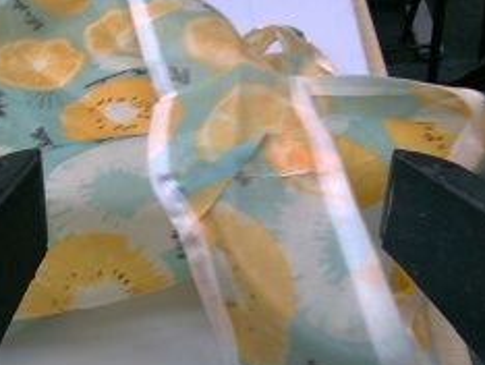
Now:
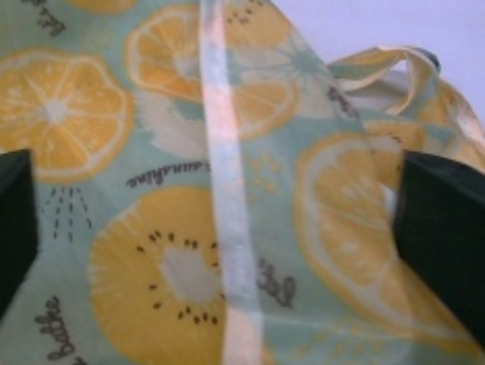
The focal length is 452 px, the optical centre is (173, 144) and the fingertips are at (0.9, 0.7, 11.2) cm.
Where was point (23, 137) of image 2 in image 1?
[20, 76]
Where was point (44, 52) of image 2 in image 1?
[30, 39]
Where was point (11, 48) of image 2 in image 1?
[9, 37]
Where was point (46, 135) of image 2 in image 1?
[34, 76]
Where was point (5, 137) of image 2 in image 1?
[9, 76]
